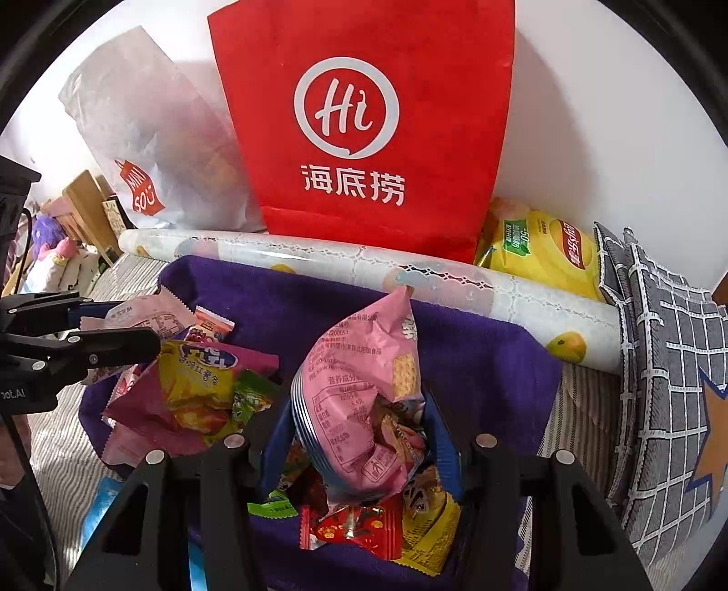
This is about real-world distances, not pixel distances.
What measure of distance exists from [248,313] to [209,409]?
4.46 inches

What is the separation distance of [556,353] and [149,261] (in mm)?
496

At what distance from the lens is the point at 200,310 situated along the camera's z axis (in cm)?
22.1

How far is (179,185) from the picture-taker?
0.24m

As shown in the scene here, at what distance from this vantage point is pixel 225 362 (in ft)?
0.53

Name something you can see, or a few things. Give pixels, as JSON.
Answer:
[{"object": "checked cushion", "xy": [669, 355]}]

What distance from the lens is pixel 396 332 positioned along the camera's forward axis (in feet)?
0.36

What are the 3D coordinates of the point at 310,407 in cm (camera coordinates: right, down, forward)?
(-1.7, 3.1, 9.2)

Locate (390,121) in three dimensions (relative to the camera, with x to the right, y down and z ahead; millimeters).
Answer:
(21, -134, 158)

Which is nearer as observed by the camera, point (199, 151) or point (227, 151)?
point (199, 151)

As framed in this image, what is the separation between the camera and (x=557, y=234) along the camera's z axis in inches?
9.00

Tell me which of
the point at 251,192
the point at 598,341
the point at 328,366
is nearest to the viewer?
the point at 328,366

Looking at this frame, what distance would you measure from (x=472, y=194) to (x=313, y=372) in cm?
16.7

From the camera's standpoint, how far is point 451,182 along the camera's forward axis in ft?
0.58

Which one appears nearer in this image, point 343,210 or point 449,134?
point 449,134

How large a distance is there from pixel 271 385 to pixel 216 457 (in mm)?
91

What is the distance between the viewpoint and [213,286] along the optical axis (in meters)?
0.26

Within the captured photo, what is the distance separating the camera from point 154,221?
29.3cm
